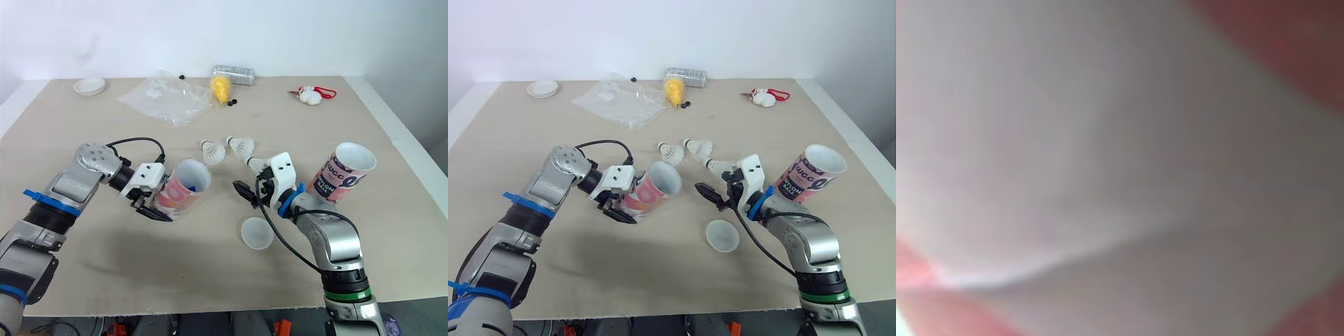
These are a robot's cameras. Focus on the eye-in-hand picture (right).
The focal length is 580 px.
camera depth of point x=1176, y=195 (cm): 5
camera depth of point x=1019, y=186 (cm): 5
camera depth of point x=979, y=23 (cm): 5
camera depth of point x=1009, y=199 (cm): 5
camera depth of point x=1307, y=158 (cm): 5
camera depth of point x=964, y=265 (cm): 6
